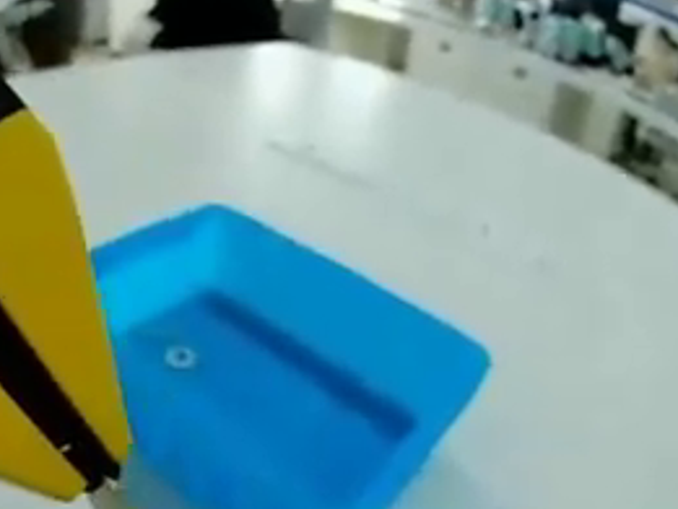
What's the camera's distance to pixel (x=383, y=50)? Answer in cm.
approx. 304.2 centimeters
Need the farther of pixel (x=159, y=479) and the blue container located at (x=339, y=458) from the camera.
the blue container located at (x=339, y=458)
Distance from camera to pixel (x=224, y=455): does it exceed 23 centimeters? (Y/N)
N
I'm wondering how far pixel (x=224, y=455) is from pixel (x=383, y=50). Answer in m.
approx. 3.146 meters
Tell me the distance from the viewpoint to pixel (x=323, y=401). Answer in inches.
approx. 10.1 inches
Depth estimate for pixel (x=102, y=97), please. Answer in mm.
approx. 636 millimeters
